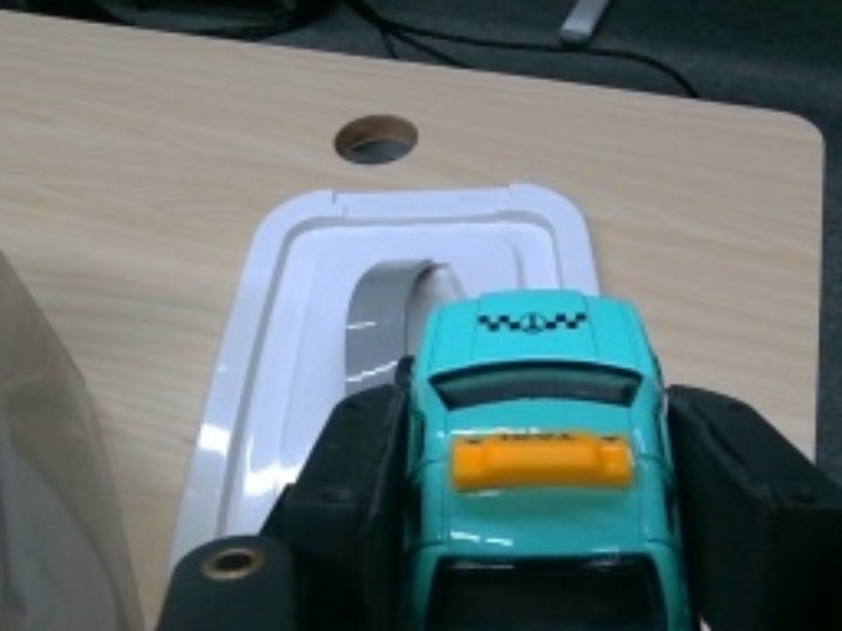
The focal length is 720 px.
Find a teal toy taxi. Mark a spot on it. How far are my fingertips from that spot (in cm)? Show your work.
Where the fingertips would meet: at (532, 435), depth ≈ 11.2 cm
Teal toy taxi: at (550, 626), depth ≈ 7.9 cm
Ahead = object depth - fingertip depth = 7.9 - 11.2 = -3.3 cm
Right of the fingertips ≈ 0.0 cm
Down from the fingertips ≈ 1.9 cm
Straight-line distance = √(ahead² + right² + down²) = √((-3.3)² + 0.0² + 1.9²) = 3.8 cm
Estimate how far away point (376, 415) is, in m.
0.09
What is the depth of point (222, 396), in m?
0.30
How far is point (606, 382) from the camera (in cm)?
9.4
